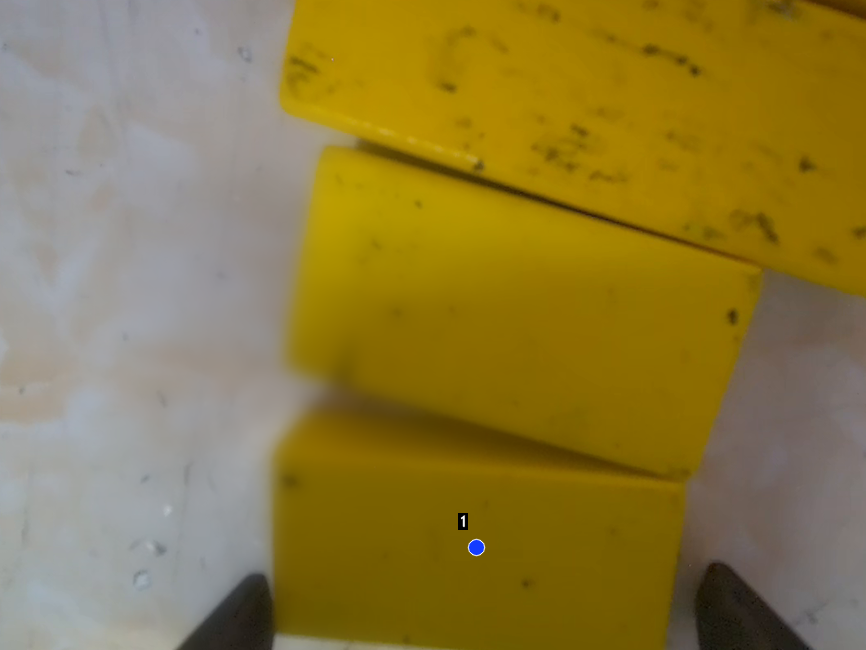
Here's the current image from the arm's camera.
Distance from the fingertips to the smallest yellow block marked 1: 0.02 m.
